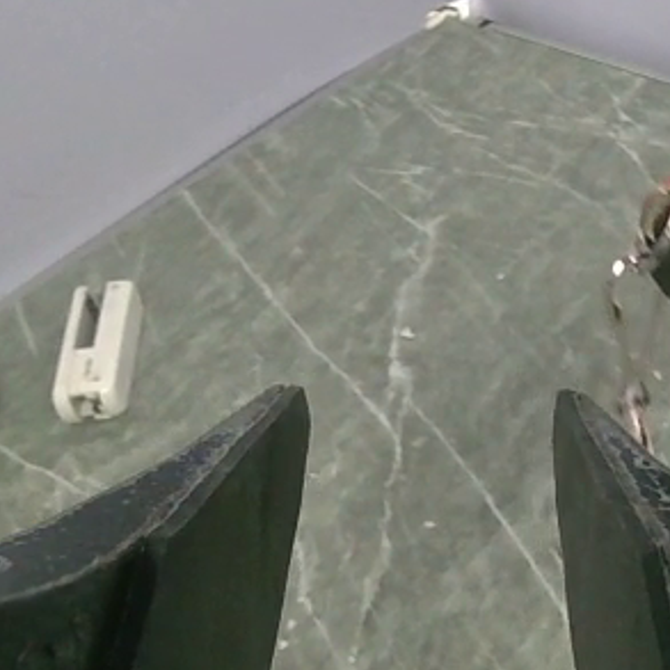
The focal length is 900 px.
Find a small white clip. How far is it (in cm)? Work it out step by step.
Pixel: (104, 328)
Opposite edges: (62, 346), (137, 358)
Size in the image = sqrt((137 - 62)^2 + (358 - 346)^2) = 76 px
Actual size: about 4.5 cm
Depth = focal length * actual size / size in the image = 900 * 4.5 / 76 = 53.3 cm
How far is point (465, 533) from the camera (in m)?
0.463
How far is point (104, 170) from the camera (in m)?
0.680
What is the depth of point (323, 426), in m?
0.521
